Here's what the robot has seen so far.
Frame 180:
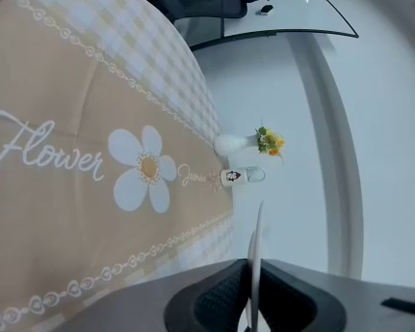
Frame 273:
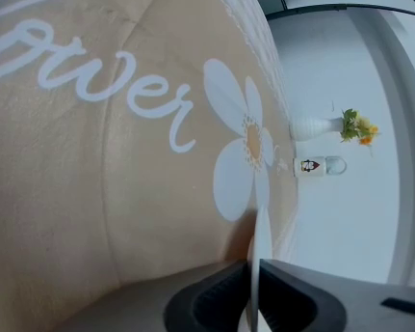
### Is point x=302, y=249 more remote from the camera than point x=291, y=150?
Yes.

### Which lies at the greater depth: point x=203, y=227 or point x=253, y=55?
point x=253, y=55

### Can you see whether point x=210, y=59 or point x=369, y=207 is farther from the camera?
point x=369, y=207

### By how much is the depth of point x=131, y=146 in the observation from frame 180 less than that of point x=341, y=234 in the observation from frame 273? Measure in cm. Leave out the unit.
18.9

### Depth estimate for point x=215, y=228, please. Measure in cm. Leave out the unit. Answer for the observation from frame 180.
53.2

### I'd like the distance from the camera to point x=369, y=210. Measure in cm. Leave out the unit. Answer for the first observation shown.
40.5

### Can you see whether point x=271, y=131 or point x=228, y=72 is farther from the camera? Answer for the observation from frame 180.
point x=228, y=72

